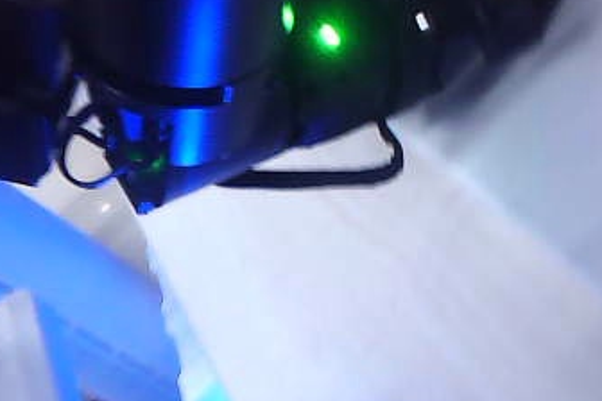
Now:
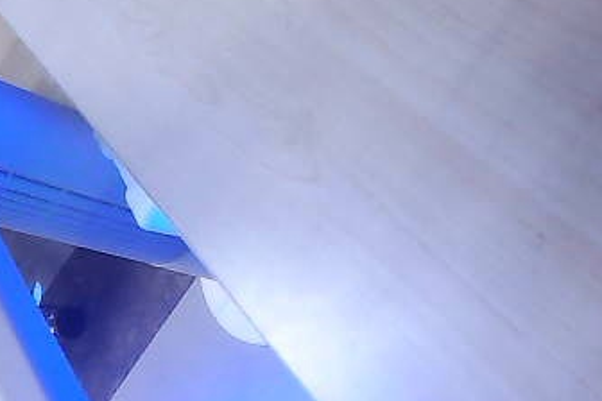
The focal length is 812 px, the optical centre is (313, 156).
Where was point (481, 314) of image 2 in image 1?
out of view
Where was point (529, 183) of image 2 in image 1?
out of view
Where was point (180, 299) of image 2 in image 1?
out of view
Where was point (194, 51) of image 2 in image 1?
[303, 304]
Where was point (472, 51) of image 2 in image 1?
[549, 384]
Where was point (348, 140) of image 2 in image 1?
out of view
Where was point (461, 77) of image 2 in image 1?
out of view
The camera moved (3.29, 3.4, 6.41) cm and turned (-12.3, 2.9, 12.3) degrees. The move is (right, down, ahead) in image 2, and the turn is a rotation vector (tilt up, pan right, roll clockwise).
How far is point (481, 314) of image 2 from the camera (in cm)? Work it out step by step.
Same point in image 1: out of view, so can't triangulate
Depth: about 23.9 cm
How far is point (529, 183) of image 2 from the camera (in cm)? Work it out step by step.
Same point in image 1: out of view, so can't triangulate
Depth: about 24.1 cm
